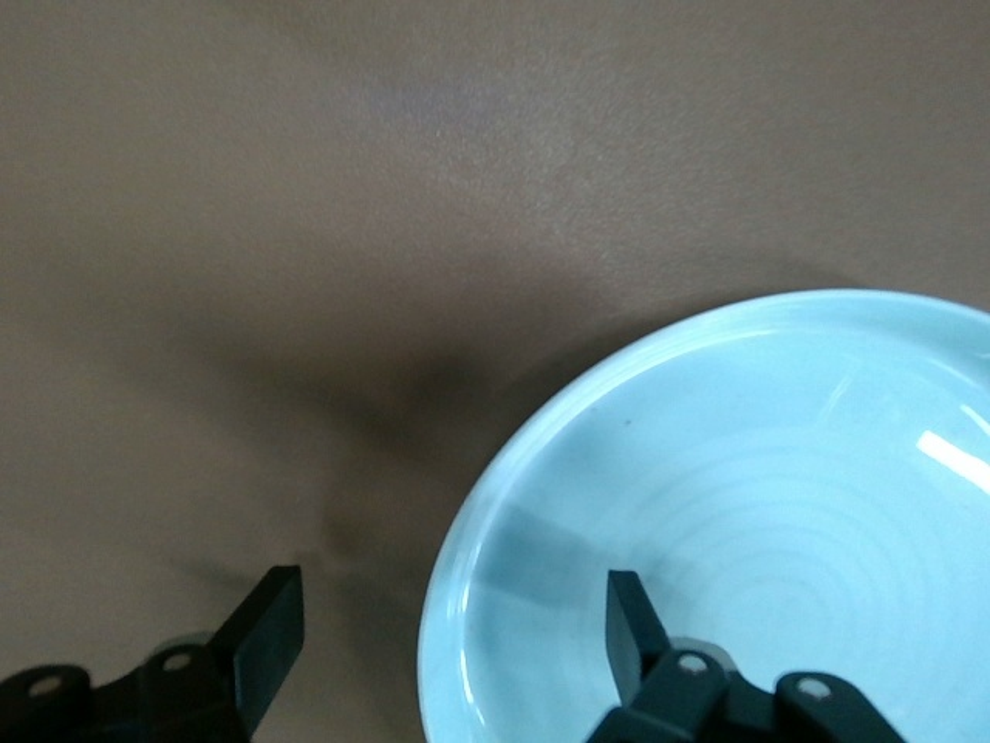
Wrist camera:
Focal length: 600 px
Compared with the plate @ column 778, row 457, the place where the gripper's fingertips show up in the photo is lower.
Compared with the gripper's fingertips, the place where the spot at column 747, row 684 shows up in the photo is lower.
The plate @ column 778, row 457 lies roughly 0.091 m from the fingertips.
